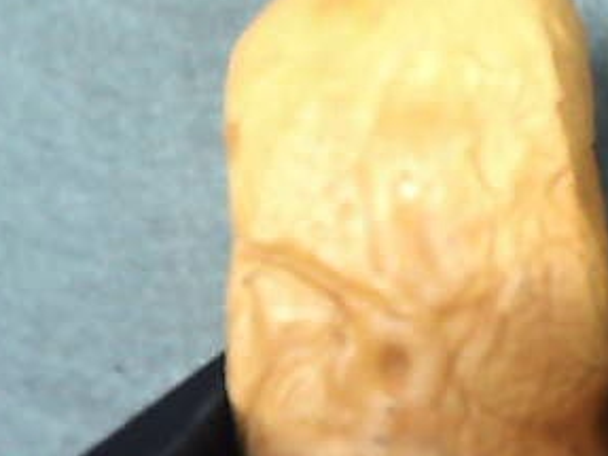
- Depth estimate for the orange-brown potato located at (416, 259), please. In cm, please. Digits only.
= 9.7
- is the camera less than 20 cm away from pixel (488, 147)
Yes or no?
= yes
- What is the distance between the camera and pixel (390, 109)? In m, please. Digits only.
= 0.101
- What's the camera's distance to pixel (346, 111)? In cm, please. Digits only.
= 10.2
